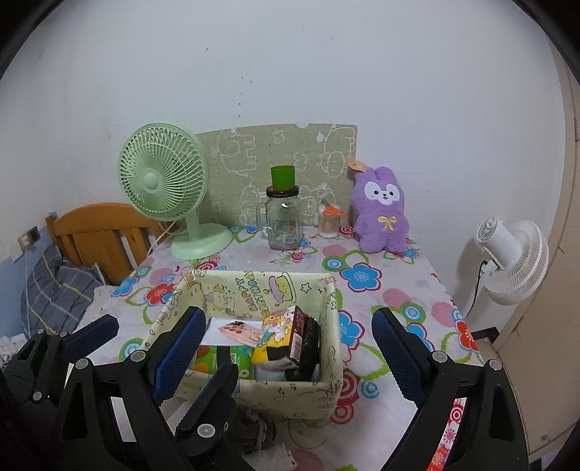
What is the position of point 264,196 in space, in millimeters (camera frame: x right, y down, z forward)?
(-68, -143, 610)

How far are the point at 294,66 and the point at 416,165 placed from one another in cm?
42.2

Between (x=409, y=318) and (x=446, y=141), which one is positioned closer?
(x=409, y=318)

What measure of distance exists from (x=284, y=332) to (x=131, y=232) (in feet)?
2.393

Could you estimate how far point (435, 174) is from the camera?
0.522 metres

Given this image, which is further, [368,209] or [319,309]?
[368,209]

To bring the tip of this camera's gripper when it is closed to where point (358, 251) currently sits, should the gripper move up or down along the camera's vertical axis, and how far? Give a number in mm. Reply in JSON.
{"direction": "up", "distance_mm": 28}

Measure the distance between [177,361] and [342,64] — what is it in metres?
0.632

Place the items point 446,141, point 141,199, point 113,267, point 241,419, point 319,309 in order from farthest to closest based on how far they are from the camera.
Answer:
point 113,267 > point 446,141 > point 141,199 > point 319,309 > point 241,419

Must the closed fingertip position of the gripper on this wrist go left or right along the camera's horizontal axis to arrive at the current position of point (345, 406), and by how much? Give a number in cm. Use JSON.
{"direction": "right", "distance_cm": 6.5}

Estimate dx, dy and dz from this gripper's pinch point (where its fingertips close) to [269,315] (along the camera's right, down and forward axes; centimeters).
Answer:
(-2.4, 4.6, 13.6)

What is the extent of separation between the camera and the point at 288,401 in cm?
15.8

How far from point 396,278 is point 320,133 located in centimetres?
39.1

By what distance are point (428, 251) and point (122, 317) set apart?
861mm

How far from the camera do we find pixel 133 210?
24.24 inches

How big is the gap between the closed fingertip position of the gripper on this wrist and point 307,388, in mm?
76

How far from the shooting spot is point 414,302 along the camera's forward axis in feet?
1.124

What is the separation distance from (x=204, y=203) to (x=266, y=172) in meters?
0.213

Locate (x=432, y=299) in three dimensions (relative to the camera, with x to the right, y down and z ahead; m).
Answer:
(0.266, 0.094, 0.344)

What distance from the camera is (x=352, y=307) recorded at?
351 mm

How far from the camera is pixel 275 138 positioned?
0.527 meters

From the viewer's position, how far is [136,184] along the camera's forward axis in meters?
0.368

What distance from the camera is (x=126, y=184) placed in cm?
37.5

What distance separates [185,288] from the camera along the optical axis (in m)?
0.268

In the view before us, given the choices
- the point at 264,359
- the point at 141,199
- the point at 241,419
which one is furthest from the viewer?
the point at 141,199

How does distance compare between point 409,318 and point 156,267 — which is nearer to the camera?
point 409,318

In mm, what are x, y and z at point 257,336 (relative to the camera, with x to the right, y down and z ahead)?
(-40, 116, 277)
